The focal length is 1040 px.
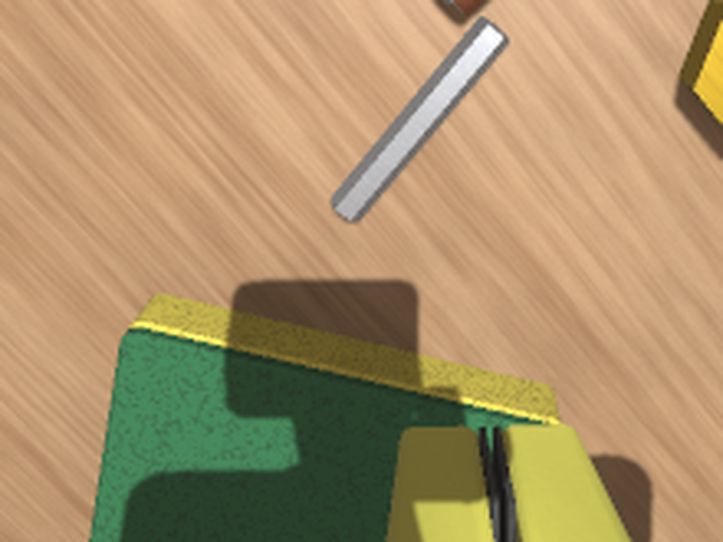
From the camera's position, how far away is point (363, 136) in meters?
0.26

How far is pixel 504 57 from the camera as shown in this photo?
0.810ft

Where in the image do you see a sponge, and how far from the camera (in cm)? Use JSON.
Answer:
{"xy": [267, 454], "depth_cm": 25.3}

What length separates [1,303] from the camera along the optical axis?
0.908 ft

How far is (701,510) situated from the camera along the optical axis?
0.28 meters

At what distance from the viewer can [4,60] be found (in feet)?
0.84
